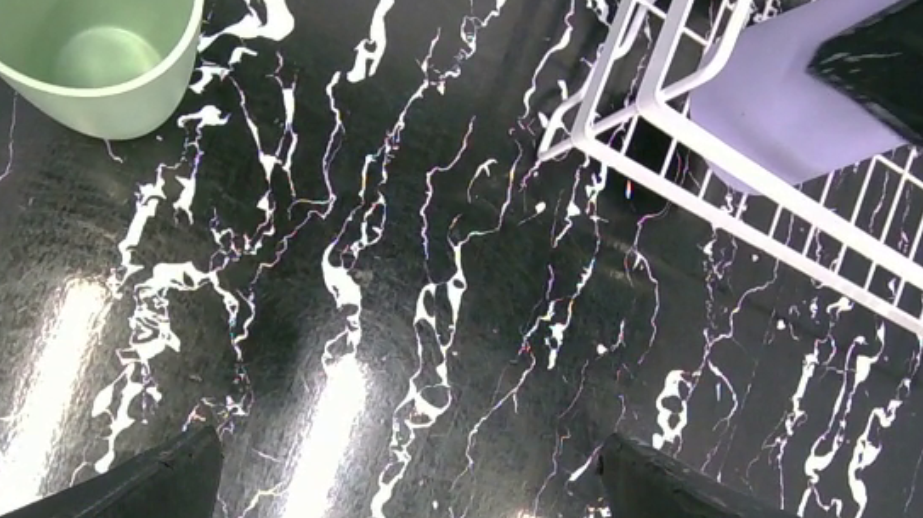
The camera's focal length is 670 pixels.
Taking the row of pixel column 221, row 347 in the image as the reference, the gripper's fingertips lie below it.
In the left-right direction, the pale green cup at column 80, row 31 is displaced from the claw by 15.3 cm left.
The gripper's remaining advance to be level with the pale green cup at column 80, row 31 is 22.0 cm.
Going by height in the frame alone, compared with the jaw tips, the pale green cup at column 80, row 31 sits higher.
